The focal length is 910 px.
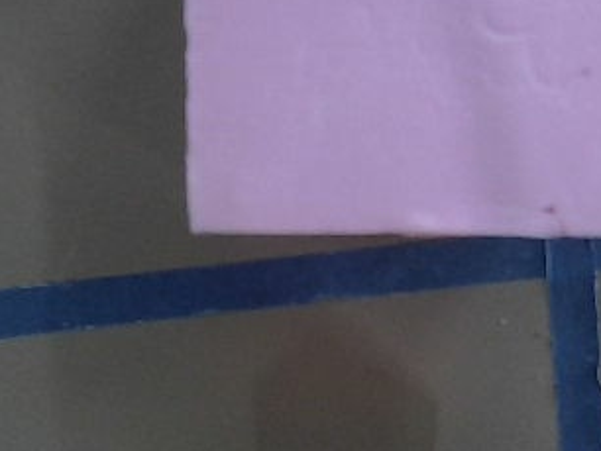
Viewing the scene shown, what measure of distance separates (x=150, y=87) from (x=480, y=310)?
0.254 feet

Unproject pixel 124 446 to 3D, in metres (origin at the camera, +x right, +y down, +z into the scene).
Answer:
(-0.035, 0.044, 0.181)

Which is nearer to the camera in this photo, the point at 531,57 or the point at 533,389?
the point at 531,57

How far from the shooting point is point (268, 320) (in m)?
0.179

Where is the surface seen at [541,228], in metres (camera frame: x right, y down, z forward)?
(0.031, 0.000, 0.118)

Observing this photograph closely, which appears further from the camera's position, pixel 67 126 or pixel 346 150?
pixel 67 126

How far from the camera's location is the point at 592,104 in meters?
0.116

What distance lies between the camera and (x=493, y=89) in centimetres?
11.5

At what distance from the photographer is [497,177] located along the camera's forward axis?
11.7 centimetres

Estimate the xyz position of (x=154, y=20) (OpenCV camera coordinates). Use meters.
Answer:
(-0.027, -0.038, 0.169)

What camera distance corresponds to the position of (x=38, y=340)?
0.178 metres

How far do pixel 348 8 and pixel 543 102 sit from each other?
27 millimetres

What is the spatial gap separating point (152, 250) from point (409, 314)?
0.052 m

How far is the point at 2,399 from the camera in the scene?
179 mm

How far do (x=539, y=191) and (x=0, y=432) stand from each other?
118mm

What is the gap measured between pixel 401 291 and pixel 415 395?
2.1 cm

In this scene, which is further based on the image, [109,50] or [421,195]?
[109,50]

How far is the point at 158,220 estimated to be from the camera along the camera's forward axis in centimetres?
17.5

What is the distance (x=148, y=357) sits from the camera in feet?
0.587

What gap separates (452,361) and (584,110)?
0.255 ft

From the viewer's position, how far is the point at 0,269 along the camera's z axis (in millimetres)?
175
